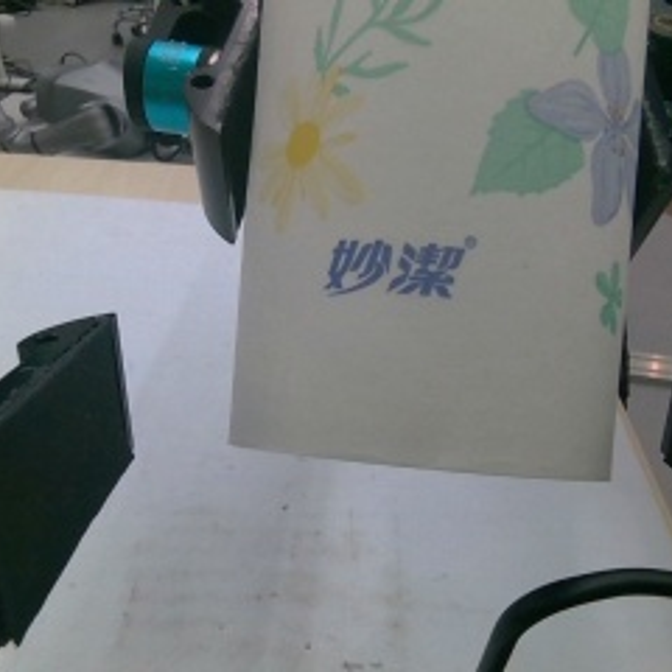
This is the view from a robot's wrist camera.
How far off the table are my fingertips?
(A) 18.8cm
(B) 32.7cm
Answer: (A)
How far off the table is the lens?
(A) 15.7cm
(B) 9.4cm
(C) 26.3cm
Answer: (C)
